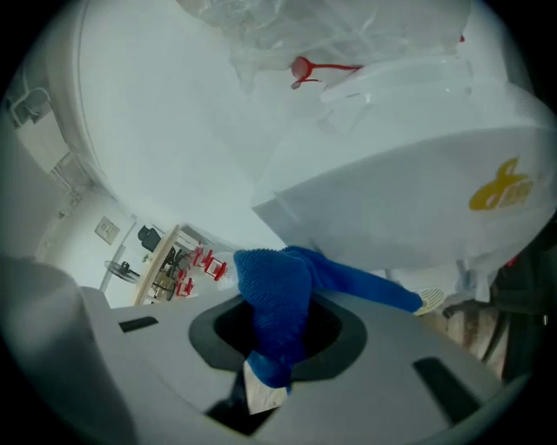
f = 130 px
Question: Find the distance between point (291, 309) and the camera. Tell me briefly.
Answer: The z-distance from the camera to point (291, 309) is 3 in.

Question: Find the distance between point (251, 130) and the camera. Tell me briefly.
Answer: The z-distance from the camera to point (251, 130) is 11 in.

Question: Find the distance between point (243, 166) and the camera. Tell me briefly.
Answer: The z-distance from the camera to point (243, 166) is 15 in.

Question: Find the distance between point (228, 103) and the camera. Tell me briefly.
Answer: The z-distance from the camera to point (228, 103) is 9 in.

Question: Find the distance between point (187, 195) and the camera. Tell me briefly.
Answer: The z-distance from the camera to point (187, 195) is 25 in.

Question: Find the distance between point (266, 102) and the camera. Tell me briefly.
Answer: The z-distance from the camera to point (266, 102) is 9 in.

